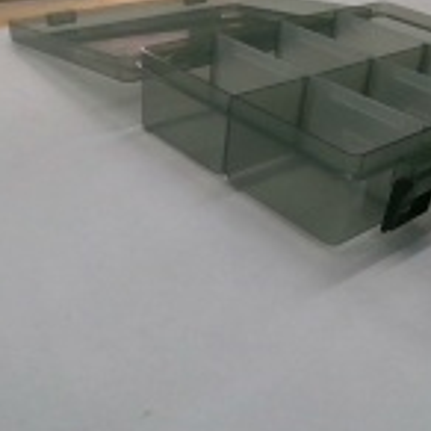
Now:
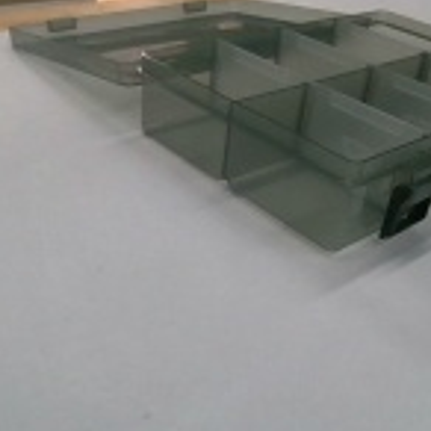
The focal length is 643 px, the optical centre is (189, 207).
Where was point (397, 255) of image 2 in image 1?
[398, 248]
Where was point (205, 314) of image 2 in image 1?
[205, 310]
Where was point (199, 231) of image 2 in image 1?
[199, 227]
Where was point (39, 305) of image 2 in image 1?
[39, 303]
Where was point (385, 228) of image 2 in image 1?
[386, 222]
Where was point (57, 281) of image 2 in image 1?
[57, 279]
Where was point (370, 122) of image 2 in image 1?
[370, 115]
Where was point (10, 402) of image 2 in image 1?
[10, 401]
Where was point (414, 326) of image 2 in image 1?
[416, 320]
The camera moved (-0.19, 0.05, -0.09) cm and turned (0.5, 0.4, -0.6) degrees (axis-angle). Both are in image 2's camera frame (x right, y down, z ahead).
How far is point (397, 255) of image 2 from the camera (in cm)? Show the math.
In image 1: (398, 248)
Lens distortion: small
Corrected for the turn = (398, 248) rotated by (-0.5, -0.4, 0.6) degrees = (393, 256)
Parallax in x = 393 - 397 = -4 px, too small to triangulate
Estimated depth ≈ 25.6 cm
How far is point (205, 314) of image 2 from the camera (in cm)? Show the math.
In image 1: (205, 310)
Lens distortion: small
Corrected for the turn = (205, 310) rotated by (-0.5, -0.4, 0.6) degrees = (199, 316)
Parallax in x = 199 - 205 = -6 px, too small to triangulate
Estimated depth ≈ 21.7 cm
